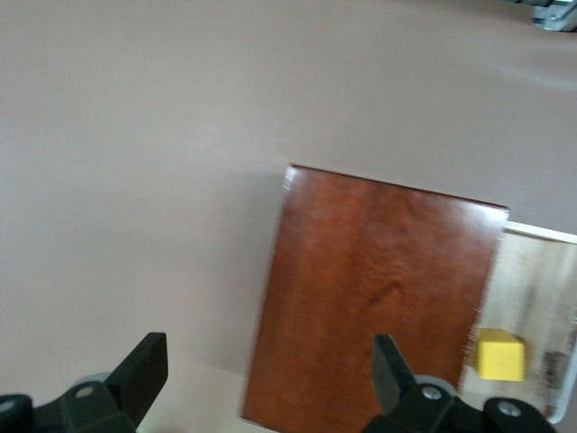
Does the yellow block lie closer than 24 centimeters to the tips of the claw?
no
